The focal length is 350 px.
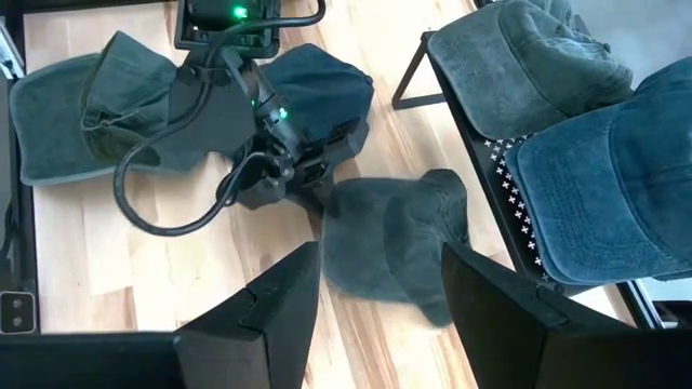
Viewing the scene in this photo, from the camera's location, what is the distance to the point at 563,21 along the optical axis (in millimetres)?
402

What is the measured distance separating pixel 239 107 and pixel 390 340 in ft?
1.080

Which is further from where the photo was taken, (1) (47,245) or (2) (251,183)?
(1) (47,245)

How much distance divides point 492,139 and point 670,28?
2.153m

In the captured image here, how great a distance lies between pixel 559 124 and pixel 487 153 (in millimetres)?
75

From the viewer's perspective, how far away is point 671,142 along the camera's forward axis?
0.898 ft

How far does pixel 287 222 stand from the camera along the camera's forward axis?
1.521ft

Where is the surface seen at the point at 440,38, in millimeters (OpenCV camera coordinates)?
(96, -172, 381)

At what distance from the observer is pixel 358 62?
56.9 centimetres

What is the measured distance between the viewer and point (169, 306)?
1.338ft

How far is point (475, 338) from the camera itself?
8.4cm

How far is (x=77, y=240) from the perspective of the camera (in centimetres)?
41.4

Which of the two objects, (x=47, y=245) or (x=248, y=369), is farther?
(x=47, y=245)

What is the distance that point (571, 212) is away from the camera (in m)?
0.302

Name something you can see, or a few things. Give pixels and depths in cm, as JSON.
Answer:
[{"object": "grey cap", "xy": [395, 238], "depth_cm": 42.7}]

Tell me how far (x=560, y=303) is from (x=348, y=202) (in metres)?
0.380

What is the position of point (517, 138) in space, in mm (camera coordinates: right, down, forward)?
(178, -61, 378)

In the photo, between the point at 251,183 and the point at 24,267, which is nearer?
the point at 251,183
